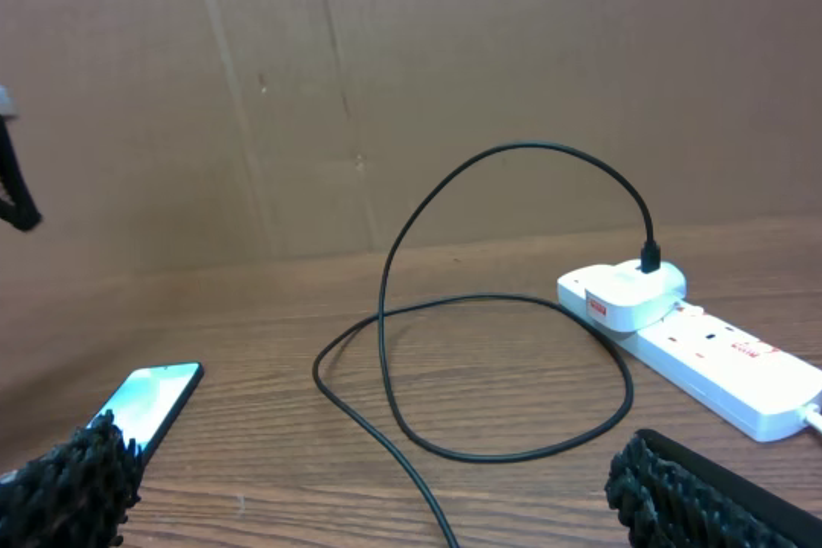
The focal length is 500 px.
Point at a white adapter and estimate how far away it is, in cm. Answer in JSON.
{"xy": [758, 385], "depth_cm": 29.6}
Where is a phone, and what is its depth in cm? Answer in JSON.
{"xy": [149, 398], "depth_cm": 43.1}
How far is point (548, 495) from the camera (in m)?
0.284
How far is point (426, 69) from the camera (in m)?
0.549
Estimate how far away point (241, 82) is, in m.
0.596
